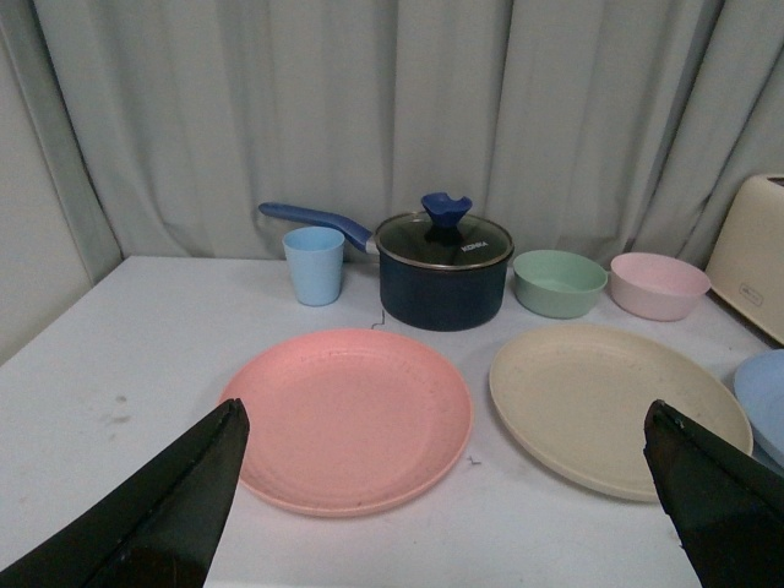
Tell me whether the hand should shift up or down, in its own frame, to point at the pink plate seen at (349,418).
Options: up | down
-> down
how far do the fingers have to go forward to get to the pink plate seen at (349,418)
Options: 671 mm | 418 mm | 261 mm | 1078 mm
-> 261 mm
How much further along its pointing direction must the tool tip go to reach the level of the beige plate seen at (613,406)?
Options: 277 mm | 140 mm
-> 277 mm
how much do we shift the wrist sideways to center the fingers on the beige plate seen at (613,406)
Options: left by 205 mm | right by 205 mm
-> right by 205 mm
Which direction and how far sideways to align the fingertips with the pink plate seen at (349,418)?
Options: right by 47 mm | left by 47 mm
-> left by 47 mm
